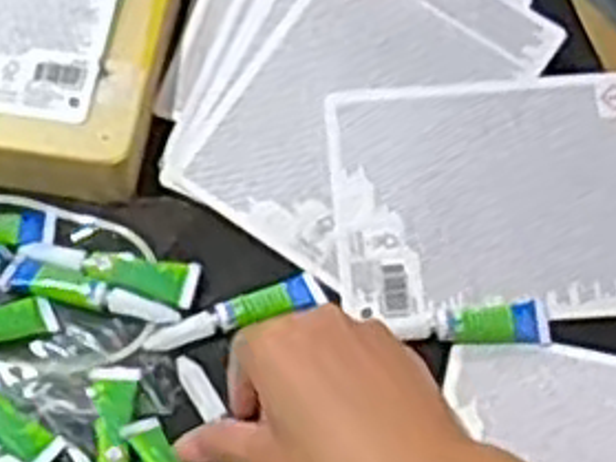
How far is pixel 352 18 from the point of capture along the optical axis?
612mm

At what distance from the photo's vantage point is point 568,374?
0.549m

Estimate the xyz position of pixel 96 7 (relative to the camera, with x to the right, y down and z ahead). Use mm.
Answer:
(-101, -107, 596)

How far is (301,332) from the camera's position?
47.2 centimetres

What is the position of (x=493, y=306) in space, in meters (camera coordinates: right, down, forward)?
(0.081, 0.033, 0.567)

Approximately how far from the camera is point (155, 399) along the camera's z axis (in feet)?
1.794

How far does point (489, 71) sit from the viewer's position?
0.608 meters

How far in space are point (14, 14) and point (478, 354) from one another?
0.875 feet

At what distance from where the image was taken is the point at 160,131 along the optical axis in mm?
608

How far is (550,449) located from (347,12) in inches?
8.89

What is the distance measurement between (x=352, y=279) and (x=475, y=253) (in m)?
0.057

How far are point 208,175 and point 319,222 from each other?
0.185 ft

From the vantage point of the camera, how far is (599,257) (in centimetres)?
57.9

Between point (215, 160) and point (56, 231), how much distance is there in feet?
0.267

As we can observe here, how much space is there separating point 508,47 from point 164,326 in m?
0.213

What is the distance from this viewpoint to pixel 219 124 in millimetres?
597

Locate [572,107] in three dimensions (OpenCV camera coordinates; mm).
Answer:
(122, -58, 601)

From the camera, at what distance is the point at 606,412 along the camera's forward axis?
21.30 inches
